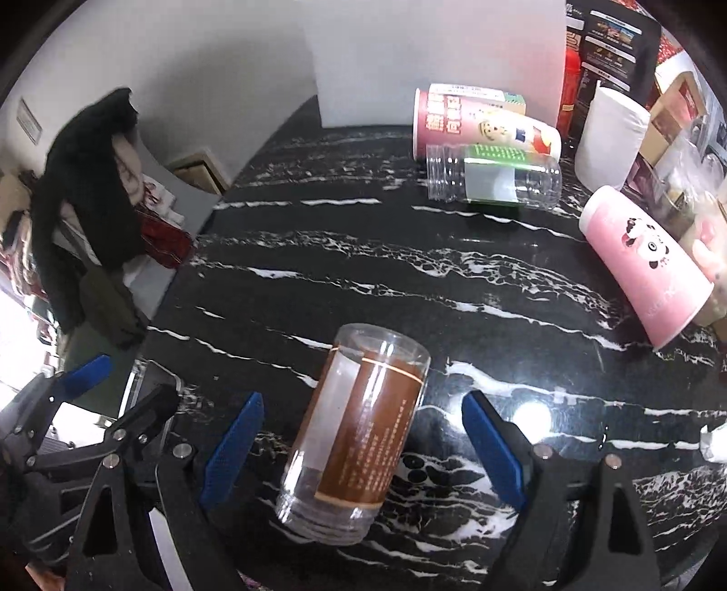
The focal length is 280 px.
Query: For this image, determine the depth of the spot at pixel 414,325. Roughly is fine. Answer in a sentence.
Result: The range from the camera to the spot at pixel 414,325 is 209 millimetres.
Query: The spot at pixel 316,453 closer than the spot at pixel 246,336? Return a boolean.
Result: True
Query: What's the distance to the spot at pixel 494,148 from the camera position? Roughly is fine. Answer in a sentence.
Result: In this image, the depth of the spot at pixel 494,148 is roughly 200 millimetres.
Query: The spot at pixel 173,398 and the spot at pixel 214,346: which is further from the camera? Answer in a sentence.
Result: Comparing the spot at pixel 173,398 with the spot at pixel 214,346, the object at greater depth is the spot at pixel 214,346.
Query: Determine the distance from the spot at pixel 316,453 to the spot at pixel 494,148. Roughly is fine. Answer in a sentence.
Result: The direct distance between the spot at pixel 316,453 and the spot at pixel 494,148 works out to 272 millimetres.
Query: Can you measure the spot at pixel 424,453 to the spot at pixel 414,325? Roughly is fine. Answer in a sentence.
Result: The 3D distance between the spot at pixel 424,453 and the spot at pixel 414,325 comes to 94 millimetres.
